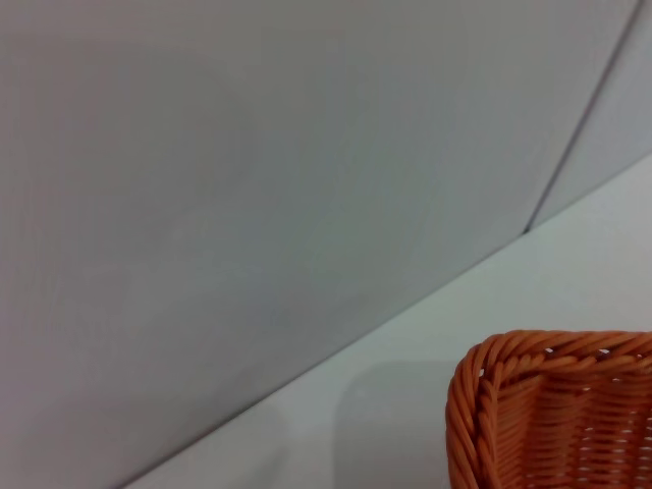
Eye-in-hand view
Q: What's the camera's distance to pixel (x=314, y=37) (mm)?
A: It's 155 mm away.
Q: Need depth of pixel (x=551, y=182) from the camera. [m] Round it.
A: About 0.33 m.
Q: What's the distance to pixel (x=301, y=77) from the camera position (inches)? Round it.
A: Its depth is about 6 in.
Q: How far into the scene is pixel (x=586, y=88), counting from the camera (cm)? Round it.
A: 27 cm or so.
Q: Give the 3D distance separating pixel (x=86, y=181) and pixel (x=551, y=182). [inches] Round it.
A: Roughly 10 in.
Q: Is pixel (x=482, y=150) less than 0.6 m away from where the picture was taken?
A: yes
